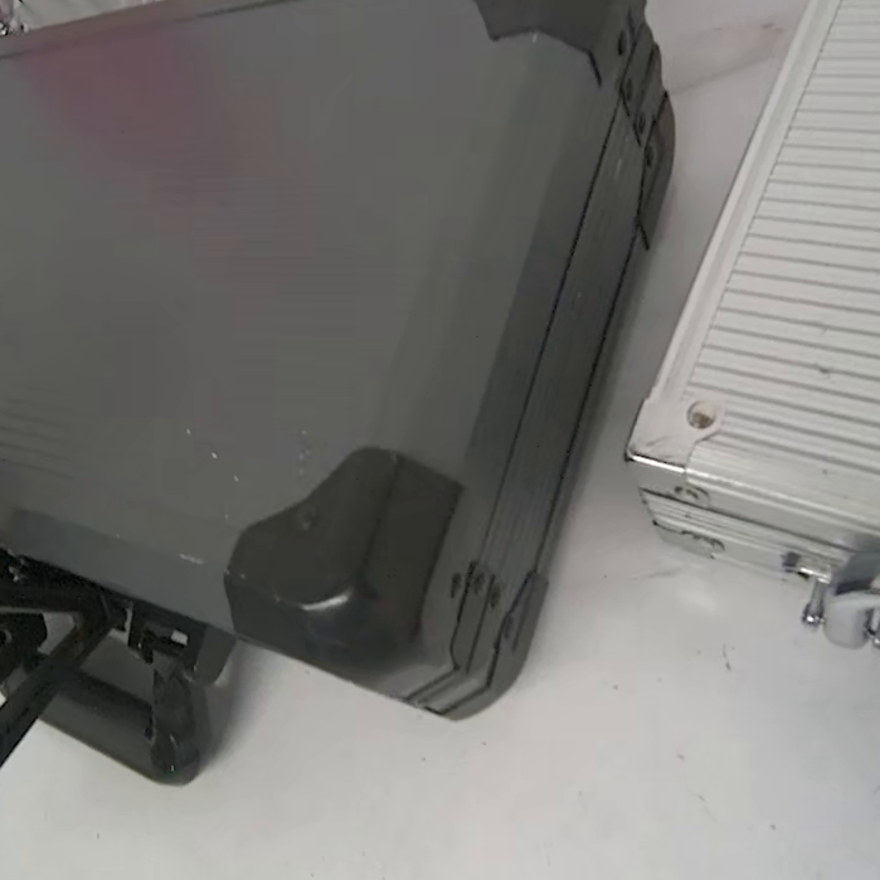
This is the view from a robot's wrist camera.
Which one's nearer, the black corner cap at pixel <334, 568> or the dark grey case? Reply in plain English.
Between the black corner cap at pixel <334, 568> and the dark grey case, the lens is nearest to the black corner cap.
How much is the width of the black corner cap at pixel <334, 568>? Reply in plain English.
To fit around the black corner cap at pixel <334, 568>, the fingers should spread 2.0 inches.
